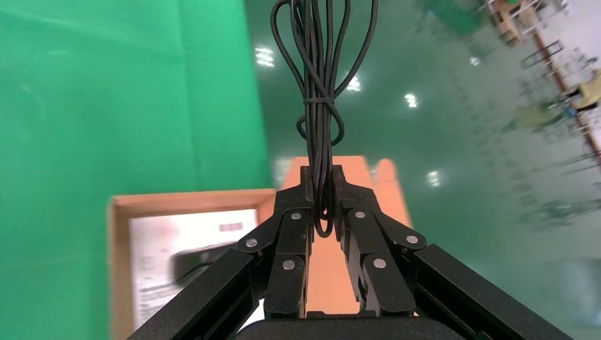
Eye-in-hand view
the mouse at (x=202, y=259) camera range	35.0cm
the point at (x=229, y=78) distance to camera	46.9cm
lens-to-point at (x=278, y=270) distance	8.6cm
